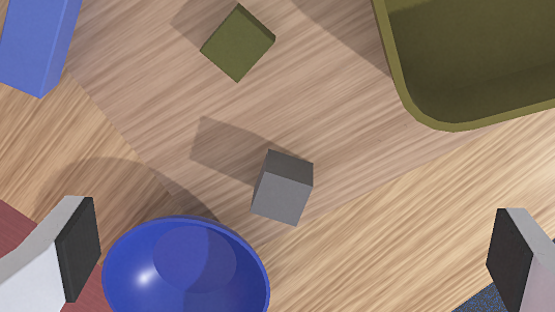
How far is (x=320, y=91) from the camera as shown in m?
0.40

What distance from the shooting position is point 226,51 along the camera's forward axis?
36.9cm

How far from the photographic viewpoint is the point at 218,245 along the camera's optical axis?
0.45 metres

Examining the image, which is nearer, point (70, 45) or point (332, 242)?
point (70, 45)

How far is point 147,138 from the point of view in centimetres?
41.9

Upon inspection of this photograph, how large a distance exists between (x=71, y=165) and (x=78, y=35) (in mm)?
101

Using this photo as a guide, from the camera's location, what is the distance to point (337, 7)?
0.37 meters

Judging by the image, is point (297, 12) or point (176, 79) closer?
point (297, 12)

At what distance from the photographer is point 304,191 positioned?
391mm

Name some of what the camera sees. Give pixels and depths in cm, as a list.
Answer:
- block [238,43]: 36.6 cm
- bowl [185,283]: 47.3 cm
- cube [283,188]: 39.1 cm

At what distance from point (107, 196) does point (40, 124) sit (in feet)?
0.23

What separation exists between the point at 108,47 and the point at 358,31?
167 millimetres

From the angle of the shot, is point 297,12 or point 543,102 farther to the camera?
point 297,12

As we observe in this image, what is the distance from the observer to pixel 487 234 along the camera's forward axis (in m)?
0.44

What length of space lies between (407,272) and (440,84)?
16.1 cm

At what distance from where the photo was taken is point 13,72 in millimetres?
368

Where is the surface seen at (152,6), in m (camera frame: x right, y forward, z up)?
(-0.081, 0.376, 0.096)

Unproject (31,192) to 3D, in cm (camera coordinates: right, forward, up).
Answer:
(-18.9, 44.7, -2.8)
